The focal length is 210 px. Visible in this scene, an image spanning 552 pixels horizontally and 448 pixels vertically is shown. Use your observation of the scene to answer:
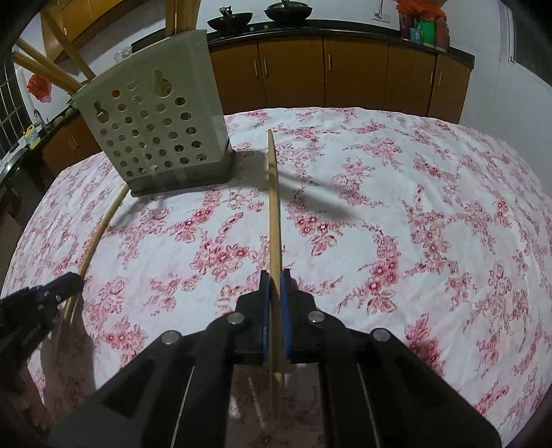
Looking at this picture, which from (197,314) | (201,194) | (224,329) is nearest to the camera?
(224,329)

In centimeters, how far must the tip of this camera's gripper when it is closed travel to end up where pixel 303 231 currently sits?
4.6

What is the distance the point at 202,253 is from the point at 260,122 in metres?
0.212

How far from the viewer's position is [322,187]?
0.184 m

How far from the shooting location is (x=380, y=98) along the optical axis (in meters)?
1.107

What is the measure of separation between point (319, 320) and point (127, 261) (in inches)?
6.62

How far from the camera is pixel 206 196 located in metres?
0.189

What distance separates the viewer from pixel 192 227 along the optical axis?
16.9 centimetres

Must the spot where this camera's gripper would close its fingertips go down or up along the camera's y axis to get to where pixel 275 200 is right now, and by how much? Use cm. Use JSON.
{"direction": "up", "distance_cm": 5.6}

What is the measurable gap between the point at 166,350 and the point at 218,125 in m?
0.177

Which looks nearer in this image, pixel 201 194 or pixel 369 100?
pixel 201 194

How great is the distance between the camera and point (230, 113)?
1.272 meters

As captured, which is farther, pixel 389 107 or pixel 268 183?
pixel 389 107

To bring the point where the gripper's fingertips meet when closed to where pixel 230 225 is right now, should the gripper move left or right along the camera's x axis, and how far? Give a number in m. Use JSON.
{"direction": "left", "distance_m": 0.036}

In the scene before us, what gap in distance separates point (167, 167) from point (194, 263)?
104mm

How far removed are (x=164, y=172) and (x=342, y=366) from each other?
0.213m

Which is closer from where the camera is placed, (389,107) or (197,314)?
(197,314)

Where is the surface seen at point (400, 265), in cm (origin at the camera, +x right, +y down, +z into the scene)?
(8.8, 2.9, 12.8)

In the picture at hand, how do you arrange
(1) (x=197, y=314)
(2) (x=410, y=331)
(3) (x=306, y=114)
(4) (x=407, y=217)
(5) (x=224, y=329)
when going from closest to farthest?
(5) (x=224, y=329) < (2) (x=410, y=331) < (1) (x=197, y=314) < (4) (x=407, y=217) < (3) (x=306, y=114)

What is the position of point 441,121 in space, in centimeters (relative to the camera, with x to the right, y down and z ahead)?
(31.7, -19.7, 27.4)

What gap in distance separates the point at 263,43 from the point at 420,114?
1.190m

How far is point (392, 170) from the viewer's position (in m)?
0.192

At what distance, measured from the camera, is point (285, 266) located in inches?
5.50

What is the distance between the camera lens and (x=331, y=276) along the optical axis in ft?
0.430

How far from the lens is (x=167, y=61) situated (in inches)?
4.02

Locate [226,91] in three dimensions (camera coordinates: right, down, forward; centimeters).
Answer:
(-31.3, -85.6, 114.2)

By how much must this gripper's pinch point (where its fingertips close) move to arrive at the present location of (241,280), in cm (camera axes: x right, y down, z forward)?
(-2.3, 0.1, 0.7)
